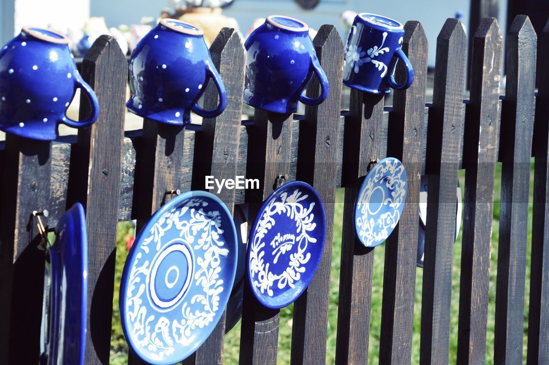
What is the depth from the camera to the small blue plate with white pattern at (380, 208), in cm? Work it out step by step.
Opposite edges: (395, 158), (365, 246)
Physical size parallel to the image plane ≈ 12.9 cm
Size in the image = sqrt((395 - 365)^2 + (246 - 158)^2) = 93 px
Focal length ≈ 1320 px
Distance = focal length * physical size / size in the image = 1320 * 12.9 / 93 = 183.1 cm
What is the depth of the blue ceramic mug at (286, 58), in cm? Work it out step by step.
Opposite edges: (286, 16), (286, 113)
Physical size parallel to the image plane ≈ 11.9 cm
Size in the image = 113 - 16 = 97 px
Distance = focal length * physical size / size in the image = 1320 * 11.9 / 97 = 161.9 cm
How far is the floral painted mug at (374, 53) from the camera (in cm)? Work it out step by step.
Opposite edges: (378, 14), (378, 94)
Physical size parallel to the image plane ≈ 10.4 cm
Size in the image = 94 - 14 = 80 px
Distance = focal length * physical size / size in the image = 1320 * 10.4 / 80 = 171.6 cm
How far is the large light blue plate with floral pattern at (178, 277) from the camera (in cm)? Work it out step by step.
Opposite edges: (207, 191), (150, 364)
Physical size parallel to the image plane ≈ 21.8 cm
Size in the image = sqrt((207 - 150)^2 + (364 - 191)^2) = 182 px
Distance = focal length * physical size / size in the image = 1320 * 21.8 / 182 = 158.1 cm
